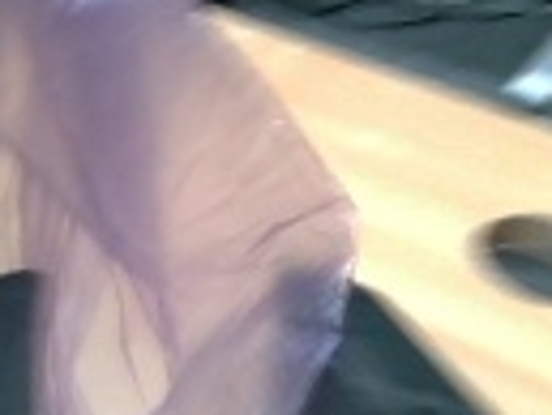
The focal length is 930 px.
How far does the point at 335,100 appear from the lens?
429mm

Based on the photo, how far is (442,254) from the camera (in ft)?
1.159

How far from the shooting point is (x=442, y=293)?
1.106 ft

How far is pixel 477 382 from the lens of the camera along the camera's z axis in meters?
0.307

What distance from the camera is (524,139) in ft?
1.381

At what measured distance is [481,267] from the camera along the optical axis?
35.1 cm

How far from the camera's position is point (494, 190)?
38.9cm

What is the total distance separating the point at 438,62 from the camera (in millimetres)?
1779
